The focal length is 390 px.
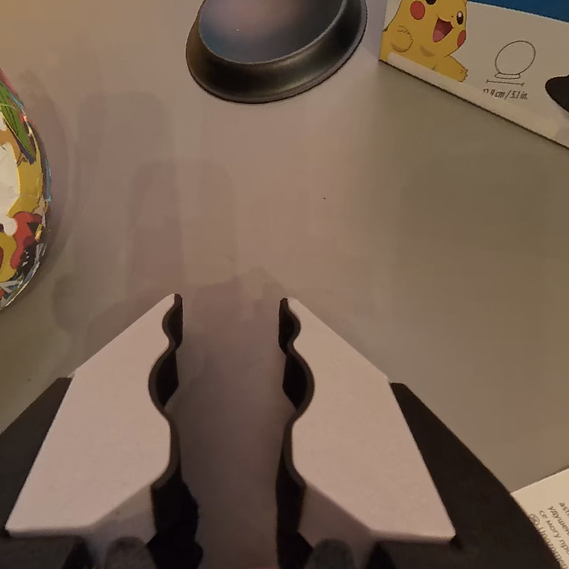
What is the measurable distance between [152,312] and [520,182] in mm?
149

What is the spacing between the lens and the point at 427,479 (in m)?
0.071

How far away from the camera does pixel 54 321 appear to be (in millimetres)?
168

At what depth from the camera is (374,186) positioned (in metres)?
0.181

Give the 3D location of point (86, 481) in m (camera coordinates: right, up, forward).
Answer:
(-0.035, -0.035, 0.061)

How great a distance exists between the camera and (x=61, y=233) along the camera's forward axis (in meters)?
0.188

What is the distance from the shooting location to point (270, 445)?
139 mm

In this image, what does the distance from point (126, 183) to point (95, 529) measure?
176mm

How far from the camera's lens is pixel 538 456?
132 millimetres

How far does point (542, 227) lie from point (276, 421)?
4.78 inches

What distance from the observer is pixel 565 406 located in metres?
0.138

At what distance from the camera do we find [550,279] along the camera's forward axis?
15.7 centimetres

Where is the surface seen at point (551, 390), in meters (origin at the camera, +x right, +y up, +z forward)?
(0.085, -0.037, 0.140)

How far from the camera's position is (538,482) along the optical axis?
12.8 centimetres

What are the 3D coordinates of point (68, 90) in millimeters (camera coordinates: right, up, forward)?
(-127, 110, 229)
